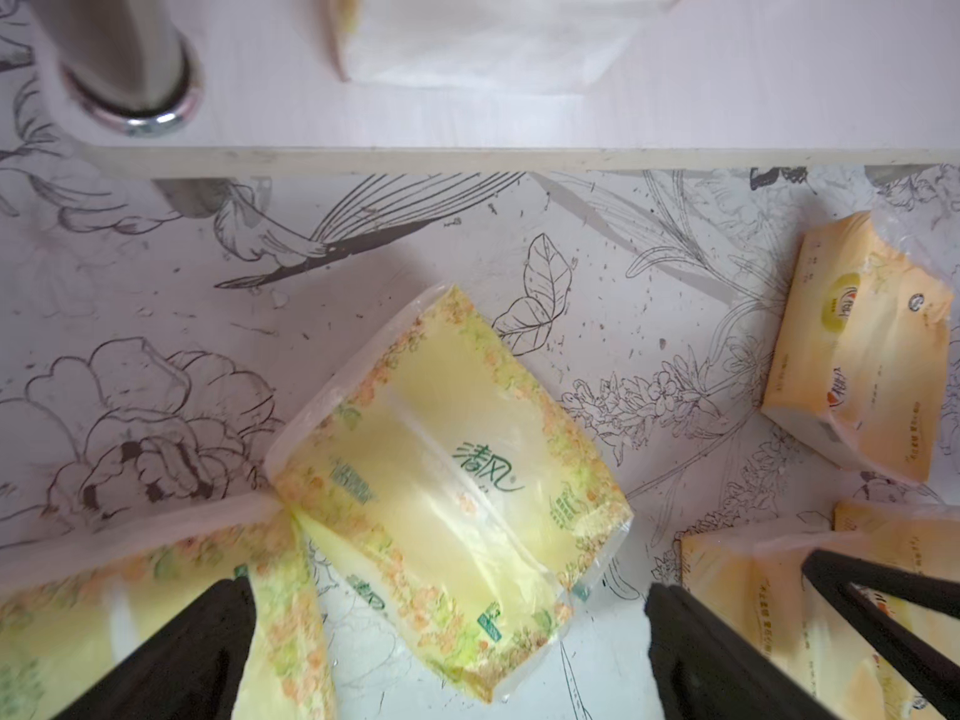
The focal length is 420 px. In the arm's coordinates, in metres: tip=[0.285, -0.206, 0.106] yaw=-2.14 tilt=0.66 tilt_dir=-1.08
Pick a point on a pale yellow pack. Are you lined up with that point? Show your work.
Pale yellow pack: pixel (442, 482)
Spot straight below the gripper: (393, 534)
Gap right in the picture ≈ 0.018 m
Gap up in the picture ≈ 0.016 m
Picture right, in the arm's axes = (cos(yaw), sin(yaw)) = (cos(-2.14), sin(-2.14)) = (-0.539, -0.842)
Picture up, in the arm's axes = (-sin(yaw), cos(yaw)) = (0.842, -0.539)
Move = gap right × picture right + gap up × picture up = 0.018 × (-0.539, -0.842) + 0.016 × (0.842, -0.539) = (0.004, -0.024) m
Target = tip + move = (0.285, -0.206) + (0.004, -0.024) = (0.289, -0.230) m
Distance to move = √(0.004² + (-0.024)²) = 0.024 m
Lined up (within 0.02 m)? 0.024 ≥ 0.02, so no
